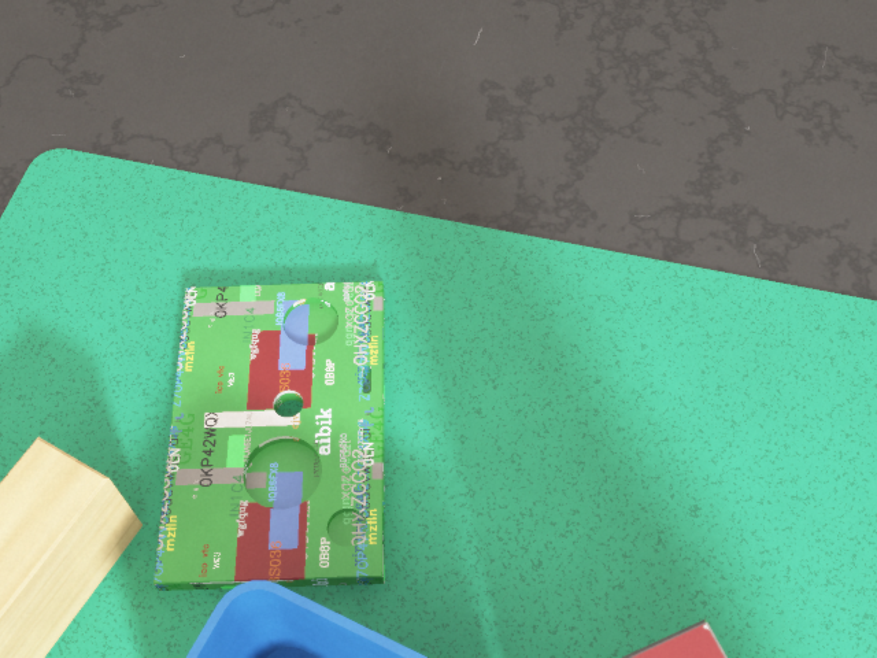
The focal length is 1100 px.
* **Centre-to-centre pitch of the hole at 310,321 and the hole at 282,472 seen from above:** 0.076 metres
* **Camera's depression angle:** 60 deg
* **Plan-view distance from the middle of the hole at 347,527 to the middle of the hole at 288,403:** 0.065 metres
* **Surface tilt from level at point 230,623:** 90 deg
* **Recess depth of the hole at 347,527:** 0.004 metres
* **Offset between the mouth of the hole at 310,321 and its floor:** 0.004 metres
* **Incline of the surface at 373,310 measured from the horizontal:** 0 deg
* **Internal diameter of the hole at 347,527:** 0.017 metres
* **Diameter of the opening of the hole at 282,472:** 0.034 metres
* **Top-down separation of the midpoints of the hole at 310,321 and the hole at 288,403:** 0.044 metres
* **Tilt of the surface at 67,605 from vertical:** 0 deg
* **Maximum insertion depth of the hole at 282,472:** 0.006 metres
